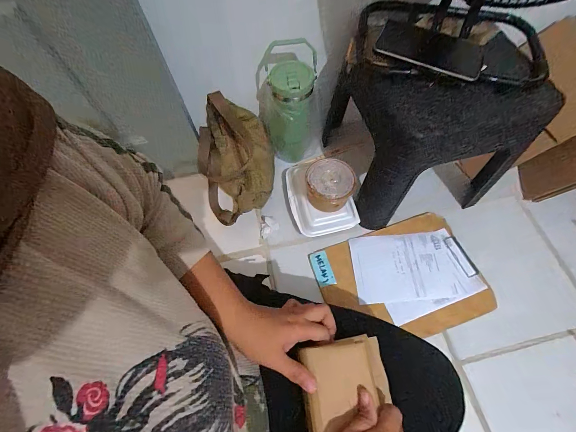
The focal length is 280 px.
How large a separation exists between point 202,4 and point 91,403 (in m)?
0.593

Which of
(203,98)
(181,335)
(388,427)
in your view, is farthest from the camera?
(203,98)

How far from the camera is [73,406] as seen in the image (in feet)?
0.415

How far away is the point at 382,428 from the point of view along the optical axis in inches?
10.41

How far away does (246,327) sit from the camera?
0.306 meters

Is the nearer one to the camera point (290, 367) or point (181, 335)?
point (181, 335)

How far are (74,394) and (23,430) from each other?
0.022 meters

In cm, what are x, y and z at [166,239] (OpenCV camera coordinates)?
(-13.7, 2.7, 31.2)

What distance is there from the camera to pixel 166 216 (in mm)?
319

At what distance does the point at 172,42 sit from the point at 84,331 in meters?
0.667

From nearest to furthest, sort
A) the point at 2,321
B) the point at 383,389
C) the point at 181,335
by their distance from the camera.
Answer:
the point at 2,321 < the point at 181,335 < the point at 383,389

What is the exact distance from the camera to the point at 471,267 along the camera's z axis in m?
0.600

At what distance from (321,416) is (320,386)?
27 mm

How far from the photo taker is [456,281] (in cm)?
58.5

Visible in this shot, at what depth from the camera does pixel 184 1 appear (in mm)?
482

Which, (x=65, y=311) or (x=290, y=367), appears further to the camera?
(x=290, y=367)

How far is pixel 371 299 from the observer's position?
57.5 cm

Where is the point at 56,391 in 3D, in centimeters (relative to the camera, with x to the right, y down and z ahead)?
(-10.4, 7.9, 12.3)

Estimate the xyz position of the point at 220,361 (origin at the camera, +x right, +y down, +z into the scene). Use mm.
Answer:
(-50, 109, 206)

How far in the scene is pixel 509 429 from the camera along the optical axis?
0.491 m

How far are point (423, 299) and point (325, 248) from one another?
0.226 metres

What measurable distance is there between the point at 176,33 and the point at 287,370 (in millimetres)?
671

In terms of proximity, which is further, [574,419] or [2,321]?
[574,419]
